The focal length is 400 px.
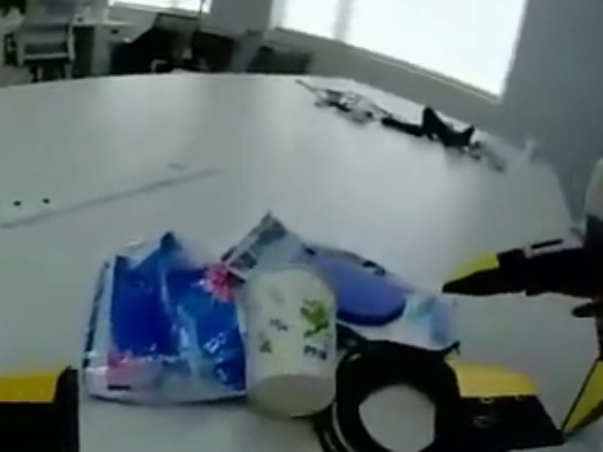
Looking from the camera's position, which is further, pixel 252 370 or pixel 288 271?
pixel 288 271

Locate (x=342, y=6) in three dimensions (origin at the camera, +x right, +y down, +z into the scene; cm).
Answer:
(32.5, -148.9, 241.6)

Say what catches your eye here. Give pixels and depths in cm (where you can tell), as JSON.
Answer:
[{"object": "coiled black cable", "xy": [392, 411]}, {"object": "white cup", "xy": [294, 337], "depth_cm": 22.2}, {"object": "white table", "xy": [75, 144], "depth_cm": 49.7}, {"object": "blue wipes packet", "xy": [159, 325], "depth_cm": 23.6}]

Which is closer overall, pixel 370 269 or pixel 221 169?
pixel 370 269

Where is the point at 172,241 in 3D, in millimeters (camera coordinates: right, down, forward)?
(-101, 13, 300)

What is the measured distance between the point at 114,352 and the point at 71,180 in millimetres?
274

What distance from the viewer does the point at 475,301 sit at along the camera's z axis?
412mm

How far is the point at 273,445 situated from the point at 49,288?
20.6 cm

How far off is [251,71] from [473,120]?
52.40 inches

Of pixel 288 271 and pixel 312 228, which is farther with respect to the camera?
pixel 312 228

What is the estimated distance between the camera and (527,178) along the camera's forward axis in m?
1.074

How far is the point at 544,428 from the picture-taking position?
2.74 inches

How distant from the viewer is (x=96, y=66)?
2693mm

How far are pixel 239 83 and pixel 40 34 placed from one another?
7.661 feet

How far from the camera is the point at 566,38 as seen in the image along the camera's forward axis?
5.508 feet

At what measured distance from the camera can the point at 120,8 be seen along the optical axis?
11.204 feet

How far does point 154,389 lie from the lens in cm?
20.9

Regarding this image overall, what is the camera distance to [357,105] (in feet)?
3.788
